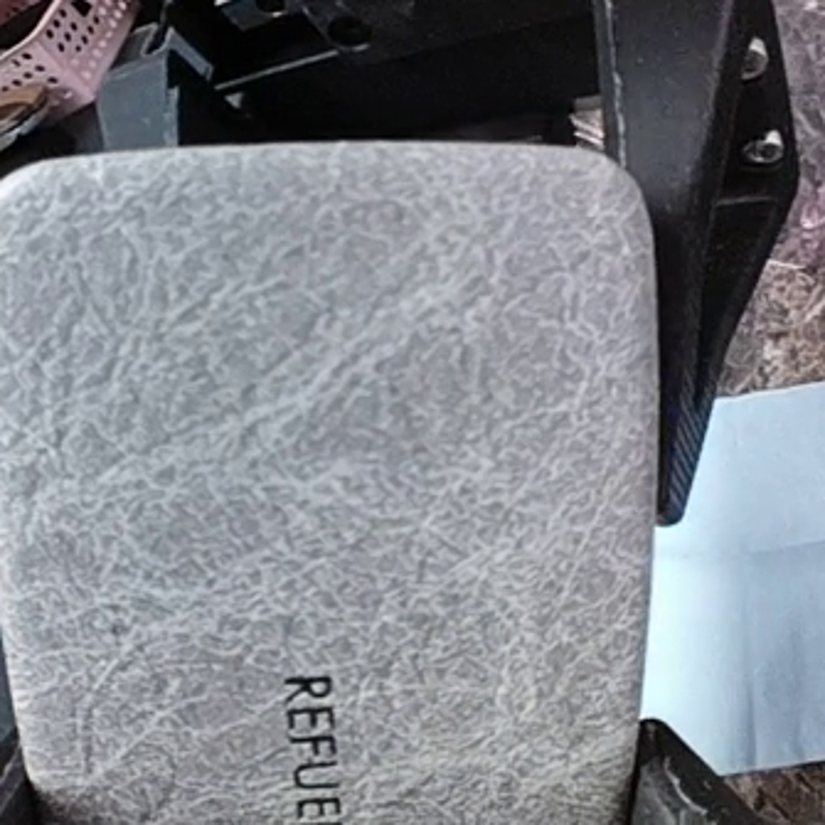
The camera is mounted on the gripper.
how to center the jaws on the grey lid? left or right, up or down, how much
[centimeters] left 0.3, up 4.3
